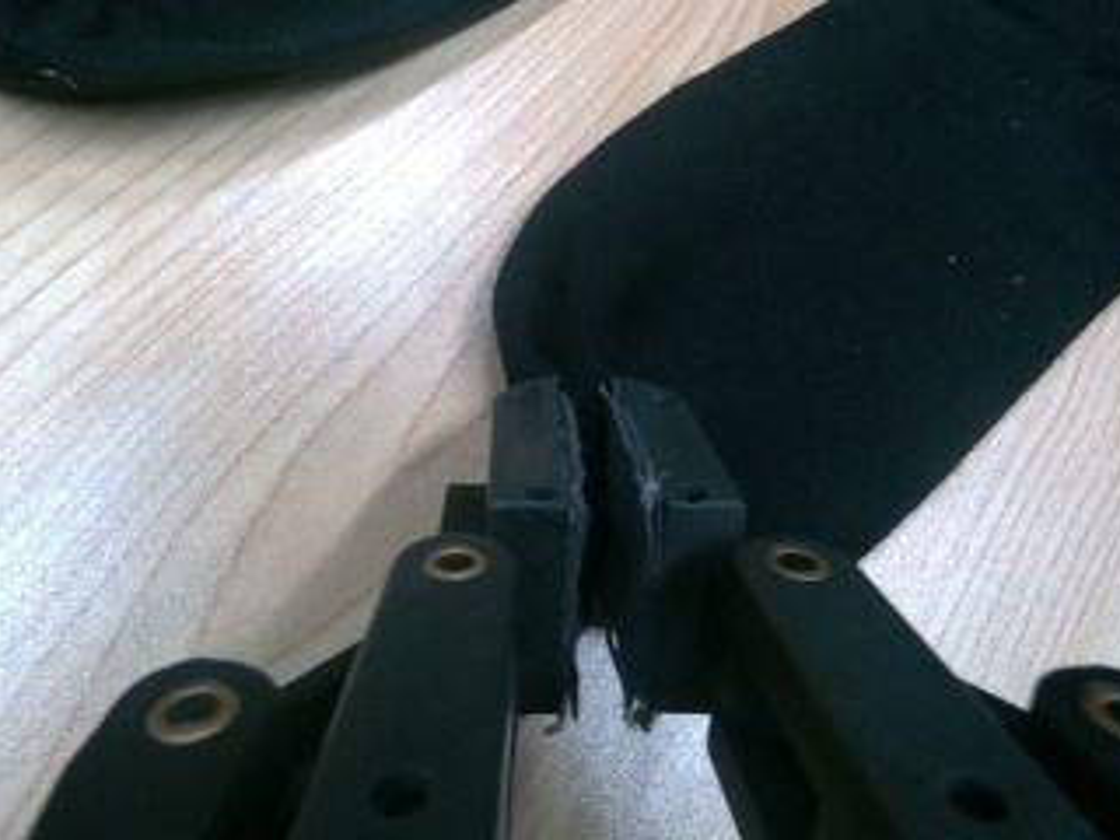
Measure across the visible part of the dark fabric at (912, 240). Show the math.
True size ≈ 7.8 cm
Opposite edges: (740, 57), (1038, 373)
Size in pixels = √((1038 − 740)² + (373 − 57)²) = 434 px
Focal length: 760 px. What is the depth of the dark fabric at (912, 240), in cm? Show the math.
Depth = focal length × true size / size in pixels = 760 × 7.8 / 434 = 13.7 cm
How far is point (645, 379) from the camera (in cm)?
10.4
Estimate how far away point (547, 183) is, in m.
0.132
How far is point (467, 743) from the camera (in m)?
0.051
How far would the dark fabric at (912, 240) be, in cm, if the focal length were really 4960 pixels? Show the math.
Depth = focal length × true size / size in pixels = 4960 × 7.8 / 434 = 89.1 cm
